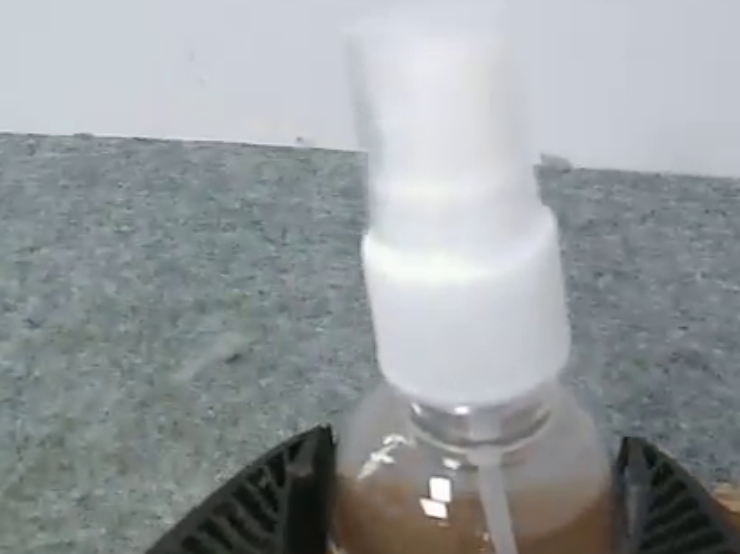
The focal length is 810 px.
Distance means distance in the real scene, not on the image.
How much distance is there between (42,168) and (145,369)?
150 mm

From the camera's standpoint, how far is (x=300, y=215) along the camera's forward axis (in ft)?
1.18

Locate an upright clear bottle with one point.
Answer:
(462, 511)

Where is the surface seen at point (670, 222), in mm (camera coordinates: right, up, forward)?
(136, 25, 359)

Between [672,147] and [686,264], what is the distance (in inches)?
3.25

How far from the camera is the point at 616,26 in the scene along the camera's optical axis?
36.2cm

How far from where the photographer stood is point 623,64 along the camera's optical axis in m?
0.37

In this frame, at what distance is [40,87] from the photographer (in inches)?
17.31

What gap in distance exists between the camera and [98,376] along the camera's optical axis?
0.30m

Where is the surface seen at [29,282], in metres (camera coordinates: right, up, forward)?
(-0.137, -0.002, 0.345)

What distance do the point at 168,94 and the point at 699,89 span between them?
26.4 cm

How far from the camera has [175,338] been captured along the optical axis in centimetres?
31.2

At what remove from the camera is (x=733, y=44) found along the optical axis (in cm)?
35.7

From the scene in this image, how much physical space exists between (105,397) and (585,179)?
0.23 m

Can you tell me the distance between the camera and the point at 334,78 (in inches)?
16.11
